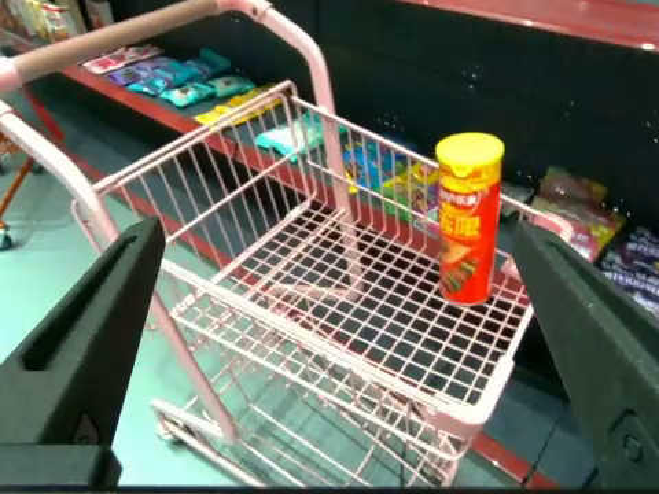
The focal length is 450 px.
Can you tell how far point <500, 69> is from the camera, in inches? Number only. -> 34.9
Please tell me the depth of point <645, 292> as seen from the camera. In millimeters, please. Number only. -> 714
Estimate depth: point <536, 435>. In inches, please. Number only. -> 38.6
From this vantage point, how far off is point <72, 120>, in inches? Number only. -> 84.4
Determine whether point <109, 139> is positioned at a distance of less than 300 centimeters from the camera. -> yes
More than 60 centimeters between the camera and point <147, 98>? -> yes
